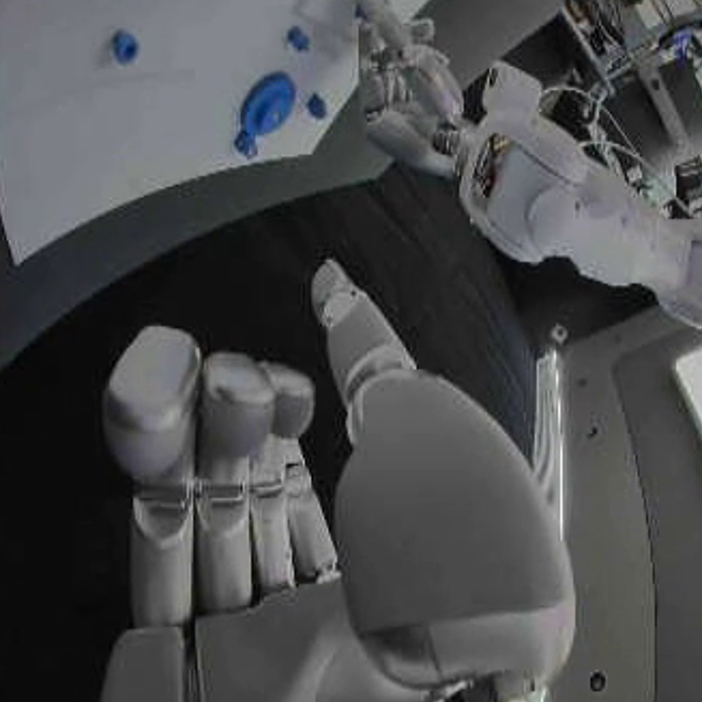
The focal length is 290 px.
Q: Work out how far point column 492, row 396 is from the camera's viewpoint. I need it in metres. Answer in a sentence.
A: Relative to the camera, point column 492, row 396 sits at a depth of 1.600 metres.
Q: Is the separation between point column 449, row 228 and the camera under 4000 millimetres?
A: Yes.
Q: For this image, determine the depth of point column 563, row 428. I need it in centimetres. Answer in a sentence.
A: The depth of point column 563, row 428 is 180.8 centimetres.
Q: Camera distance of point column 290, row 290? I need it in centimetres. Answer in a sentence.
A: Seen from the camera, point column 290, row 290 lies at a depth of 87.6 centimetres.
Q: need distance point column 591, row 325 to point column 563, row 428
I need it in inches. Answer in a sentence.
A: The vector from point column 591, row 325 to point column 563, row 428 has a length of 44.3 inches.
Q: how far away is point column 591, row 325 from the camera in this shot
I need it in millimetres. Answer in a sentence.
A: Point column 591, row 325 sits 2295 millimetres from the camera.
